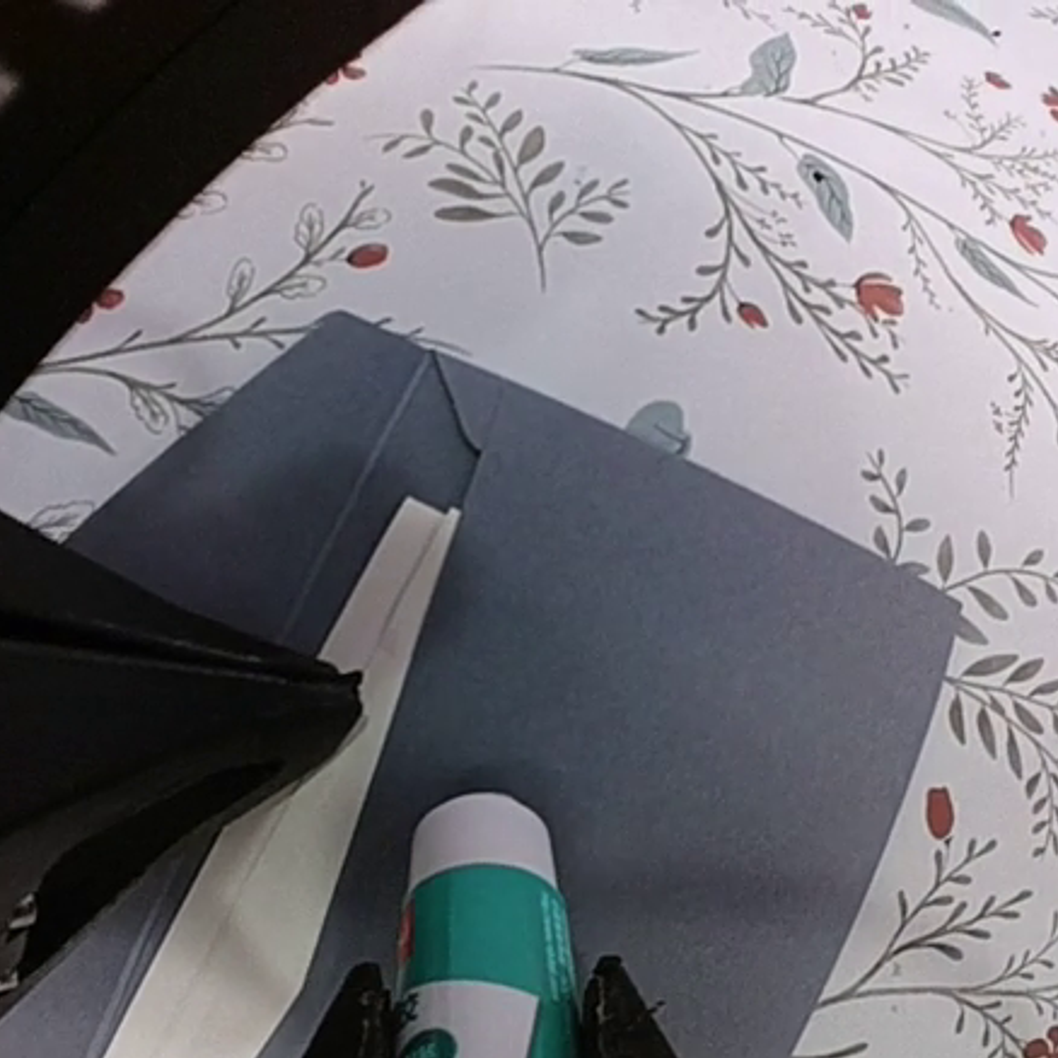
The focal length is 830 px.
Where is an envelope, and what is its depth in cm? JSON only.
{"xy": [658, 658], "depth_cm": 13.4}
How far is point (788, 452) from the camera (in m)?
0.14
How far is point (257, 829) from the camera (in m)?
0.13
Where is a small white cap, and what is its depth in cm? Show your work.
Location: (481, 827)
Edge pixels: (413, 842), (548, 840)
Apparent span = sqrt((548 - 413)**2 + (842 - 840)**2) = 135 px
Actual span ~ 1.9 cm
Depth = focal length * actual span / apparent span = 830 * 1.9 / 135 = 11.7 cm
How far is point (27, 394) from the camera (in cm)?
14.7
